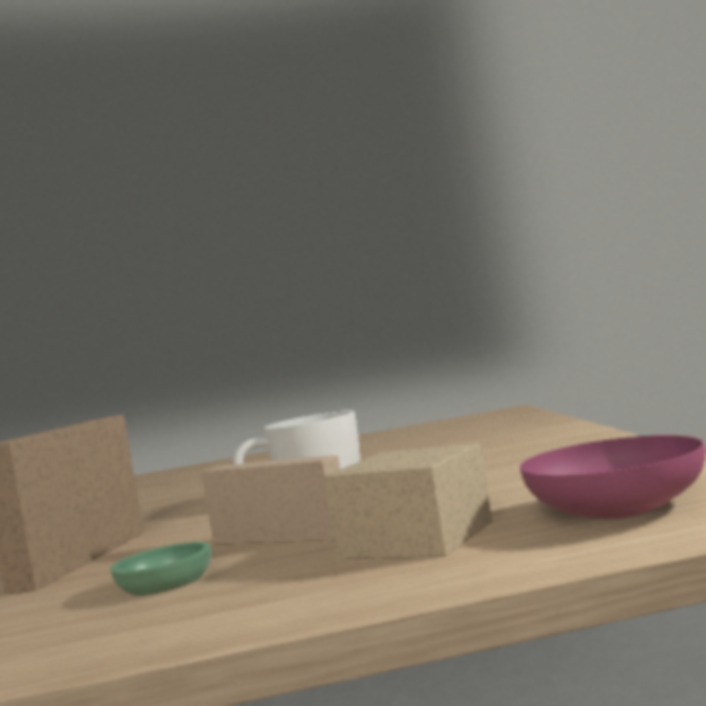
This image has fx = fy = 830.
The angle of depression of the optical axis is 1°.
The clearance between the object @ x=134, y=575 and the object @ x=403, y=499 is 9.3 cm.
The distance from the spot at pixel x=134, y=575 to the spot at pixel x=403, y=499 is 19.2 cm.
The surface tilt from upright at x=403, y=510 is 0°.
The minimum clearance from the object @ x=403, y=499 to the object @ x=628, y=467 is 2.8 cm.
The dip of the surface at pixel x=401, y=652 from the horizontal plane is 90°.
